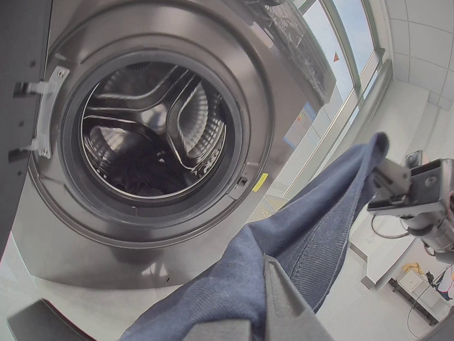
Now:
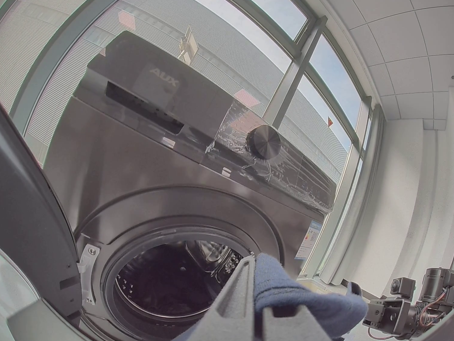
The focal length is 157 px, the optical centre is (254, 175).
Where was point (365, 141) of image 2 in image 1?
[367, 90]
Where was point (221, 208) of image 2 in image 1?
[214, 39]
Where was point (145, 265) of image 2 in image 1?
[120, 153]
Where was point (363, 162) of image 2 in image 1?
[360, 110]
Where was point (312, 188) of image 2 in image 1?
[313, 62]
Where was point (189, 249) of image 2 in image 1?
[170, 137]
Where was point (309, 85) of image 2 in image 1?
[321, 13]
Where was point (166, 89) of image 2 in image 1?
out of view
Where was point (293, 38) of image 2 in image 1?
out of view
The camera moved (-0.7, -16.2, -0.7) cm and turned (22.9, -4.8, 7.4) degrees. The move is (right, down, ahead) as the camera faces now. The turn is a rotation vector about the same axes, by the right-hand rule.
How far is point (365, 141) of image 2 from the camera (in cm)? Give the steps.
Match in image 1: (367, 90)
Lens distortion: too large to triangulate
Depth ≈ 207.4 cm
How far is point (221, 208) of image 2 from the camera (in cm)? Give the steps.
Match in image 1: (214, 39)
Lens distortion: too large to triangulate
Depth ≈ 25.7 cm
